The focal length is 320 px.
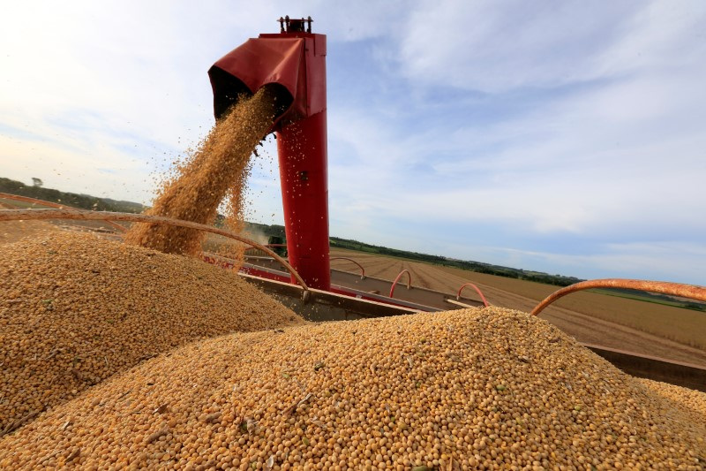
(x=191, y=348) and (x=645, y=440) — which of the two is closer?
(x=645, y=440)

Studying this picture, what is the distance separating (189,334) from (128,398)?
27.5 inches

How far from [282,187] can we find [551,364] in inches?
114

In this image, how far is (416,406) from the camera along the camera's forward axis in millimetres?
1162

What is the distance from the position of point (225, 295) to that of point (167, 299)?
18.3 inches

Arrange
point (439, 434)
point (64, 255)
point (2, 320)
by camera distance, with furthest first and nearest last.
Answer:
1. point (64, 255)
2. point (2, 320)
3. point (439, 434)

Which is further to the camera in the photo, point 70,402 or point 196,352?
point 196,352

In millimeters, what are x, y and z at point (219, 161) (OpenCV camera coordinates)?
(-1194, -662, 2814)

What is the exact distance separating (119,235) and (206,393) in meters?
2.91

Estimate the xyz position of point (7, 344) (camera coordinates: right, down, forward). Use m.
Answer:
(-1.64, 0.52, 1.50)

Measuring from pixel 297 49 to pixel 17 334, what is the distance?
9.15 ft

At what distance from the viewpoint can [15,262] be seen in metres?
2.08

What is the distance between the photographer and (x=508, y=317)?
1.84m

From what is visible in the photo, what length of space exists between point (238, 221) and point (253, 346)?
1988 millimetres

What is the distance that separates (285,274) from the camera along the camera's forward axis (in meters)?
5.67

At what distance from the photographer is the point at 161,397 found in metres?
1.33

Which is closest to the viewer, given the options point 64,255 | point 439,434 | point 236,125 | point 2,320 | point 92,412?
point 439,434

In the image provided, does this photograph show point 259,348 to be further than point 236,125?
No

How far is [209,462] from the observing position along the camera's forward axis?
1.00 meters

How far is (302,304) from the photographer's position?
3.31m

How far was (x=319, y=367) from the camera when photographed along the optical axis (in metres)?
1.42

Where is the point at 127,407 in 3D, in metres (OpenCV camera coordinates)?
(-0.93, 0.71, 1.30)

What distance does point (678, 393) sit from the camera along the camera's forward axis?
2.01 meters
